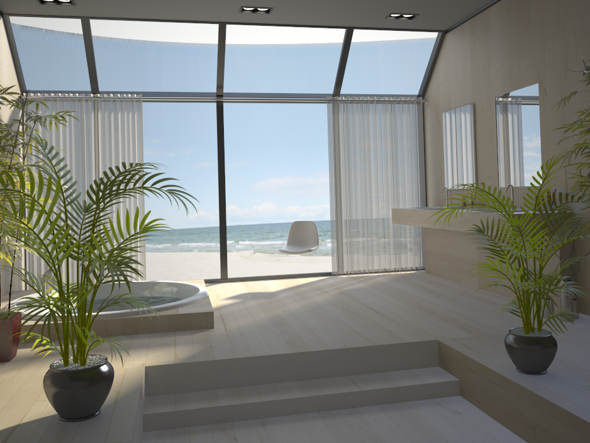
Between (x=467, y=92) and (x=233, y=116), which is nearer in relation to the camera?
(x=467, y=92)

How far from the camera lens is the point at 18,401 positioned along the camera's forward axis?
2.79m

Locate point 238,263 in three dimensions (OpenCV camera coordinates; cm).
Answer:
(-169, 123, 1668)

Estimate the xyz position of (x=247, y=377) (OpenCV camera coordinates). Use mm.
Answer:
(-284, 933, 3415)

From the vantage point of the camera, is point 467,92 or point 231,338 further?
point 467,92

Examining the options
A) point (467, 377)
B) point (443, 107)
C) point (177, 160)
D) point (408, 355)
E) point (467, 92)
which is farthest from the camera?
point (177, 160)

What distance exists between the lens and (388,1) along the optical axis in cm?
509

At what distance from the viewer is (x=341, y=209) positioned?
21.5ft

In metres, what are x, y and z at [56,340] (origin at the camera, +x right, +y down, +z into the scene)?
(-1.65, 0.82, 3.95)

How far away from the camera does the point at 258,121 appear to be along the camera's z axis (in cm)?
1657

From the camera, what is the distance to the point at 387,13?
5437 millimetres

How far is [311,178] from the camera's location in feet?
54.9

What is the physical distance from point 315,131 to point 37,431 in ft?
48.5

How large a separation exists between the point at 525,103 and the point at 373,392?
116 inches

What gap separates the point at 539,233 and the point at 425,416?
1173 millimetres

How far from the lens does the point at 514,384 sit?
9.33 feet

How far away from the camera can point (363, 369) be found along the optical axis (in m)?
3.56

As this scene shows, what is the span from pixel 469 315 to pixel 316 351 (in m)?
1.47

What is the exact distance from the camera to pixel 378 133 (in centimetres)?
655

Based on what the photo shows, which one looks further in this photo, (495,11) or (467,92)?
(467,92)

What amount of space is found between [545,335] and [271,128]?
1427 centimetres

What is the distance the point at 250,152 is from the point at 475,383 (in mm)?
13897

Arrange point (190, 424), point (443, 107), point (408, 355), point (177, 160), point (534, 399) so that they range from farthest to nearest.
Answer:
point (177, 160), point (443, 107), point (408, 355), point (190, 424), point (534, 399)
